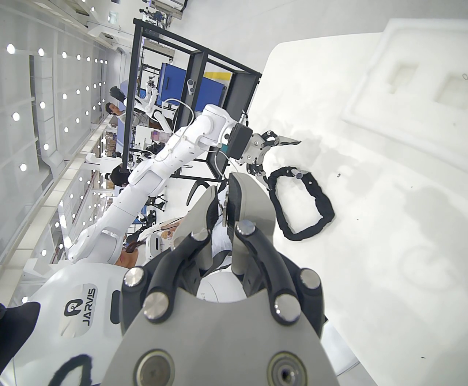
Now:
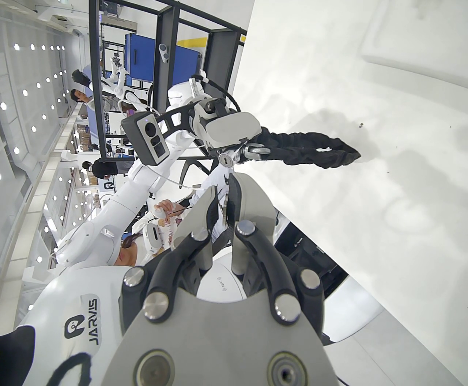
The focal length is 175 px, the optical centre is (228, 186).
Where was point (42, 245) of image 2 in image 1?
[49, 239]
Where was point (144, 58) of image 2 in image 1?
[175, 85]
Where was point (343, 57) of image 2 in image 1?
[330, 116]
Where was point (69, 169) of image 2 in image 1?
[90, 171]
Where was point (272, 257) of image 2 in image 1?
on the gripper
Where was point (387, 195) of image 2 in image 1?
[356, 239]
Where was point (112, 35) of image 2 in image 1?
[151, 58]
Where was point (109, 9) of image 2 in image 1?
[152, 35]
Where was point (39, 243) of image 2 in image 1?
[47, 237]
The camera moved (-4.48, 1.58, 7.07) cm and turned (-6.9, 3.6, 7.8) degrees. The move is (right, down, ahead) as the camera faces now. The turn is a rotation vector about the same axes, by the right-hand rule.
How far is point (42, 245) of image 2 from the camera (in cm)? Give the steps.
Match in image 1: (49, 239)
Lens distortion: too large to triangulate
Depth by eye ≈ 425.5 cm
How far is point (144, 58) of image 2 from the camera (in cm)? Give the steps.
Match in image 1: (175, 85)
Lens distortion: too large to triangulate
Depth by eye ≈ 175.4 cm
